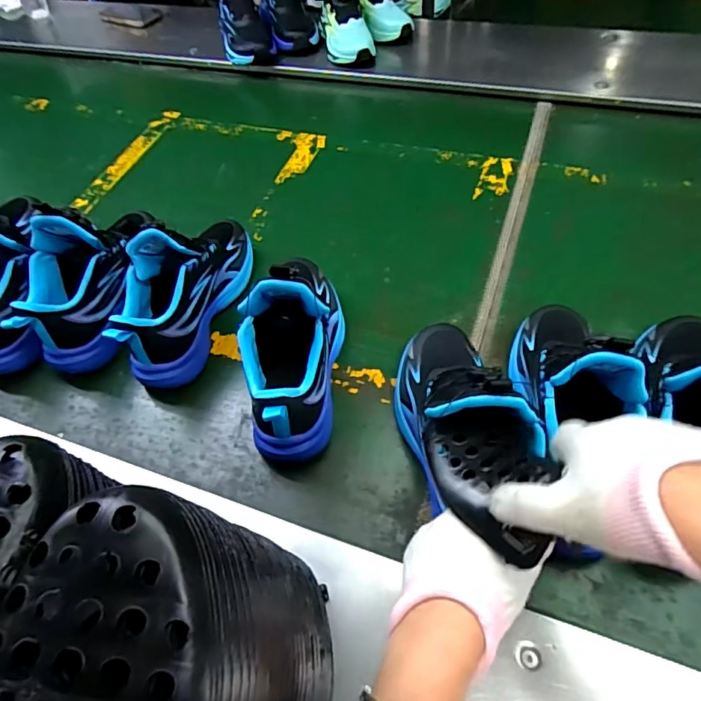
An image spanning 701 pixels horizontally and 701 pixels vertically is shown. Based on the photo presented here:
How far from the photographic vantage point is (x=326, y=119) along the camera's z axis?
1041mm

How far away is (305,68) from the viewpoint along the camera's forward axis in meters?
1.004

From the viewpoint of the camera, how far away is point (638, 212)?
0.707 meters

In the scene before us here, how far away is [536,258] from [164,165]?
24.20 inches

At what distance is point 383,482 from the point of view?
0.497 metres

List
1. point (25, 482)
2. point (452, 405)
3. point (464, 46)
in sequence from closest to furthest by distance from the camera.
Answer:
point (25, 482), point (452, 405), point (464, 46)

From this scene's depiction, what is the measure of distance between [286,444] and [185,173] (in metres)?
0.562

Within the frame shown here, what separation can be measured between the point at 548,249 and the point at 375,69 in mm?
574

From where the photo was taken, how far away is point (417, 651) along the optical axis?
29.5cm

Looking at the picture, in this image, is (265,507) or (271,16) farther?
(271,16)

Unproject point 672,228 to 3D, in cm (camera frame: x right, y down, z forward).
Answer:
(42.6, -16.2, 68.8)

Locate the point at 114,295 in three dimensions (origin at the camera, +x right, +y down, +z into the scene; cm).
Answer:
(-28.1, -6.5, 59.4)

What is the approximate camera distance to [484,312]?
0.614m

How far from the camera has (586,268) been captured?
0.646 m

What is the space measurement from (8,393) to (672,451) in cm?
66.0

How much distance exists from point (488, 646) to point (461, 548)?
0.187ft

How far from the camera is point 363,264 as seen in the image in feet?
2.216

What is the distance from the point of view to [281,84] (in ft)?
3.396

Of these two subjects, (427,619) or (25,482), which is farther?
(427,619)

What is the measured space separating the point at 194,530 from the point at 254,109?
105.4 cm

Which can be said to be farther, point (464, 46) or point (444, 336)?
point (464, 46)

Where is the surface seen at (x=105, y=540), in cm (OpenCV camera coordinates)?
(-9.4, 7.3, 19.2)

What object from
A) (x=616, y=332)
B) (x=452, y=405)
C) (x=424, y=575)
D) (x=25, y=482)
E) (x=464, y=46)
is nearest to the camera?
(x=25, y=482)
